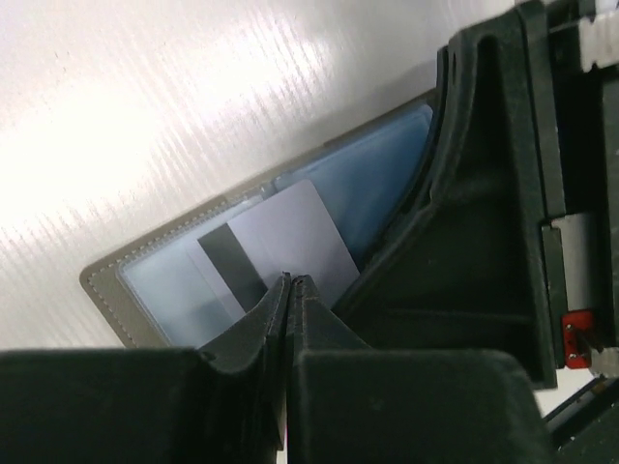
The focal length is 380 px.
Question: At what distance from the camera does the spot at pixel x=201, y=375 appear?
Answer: 0.040 m

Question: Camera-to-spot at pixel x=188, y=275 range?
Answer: 0.144 m

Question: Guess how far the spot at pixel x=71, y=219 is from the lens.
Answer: 0.129 m

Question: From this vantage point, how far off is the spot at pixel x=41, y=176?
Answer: 0.124 m

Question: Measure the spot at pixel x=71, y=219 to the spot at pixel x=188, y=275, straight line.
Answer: 0.044 m

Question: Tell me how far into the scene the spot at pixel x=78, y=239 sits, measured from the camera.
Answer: 0.130 m

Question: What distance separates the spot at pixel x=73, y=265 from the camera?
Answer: 0.131 m

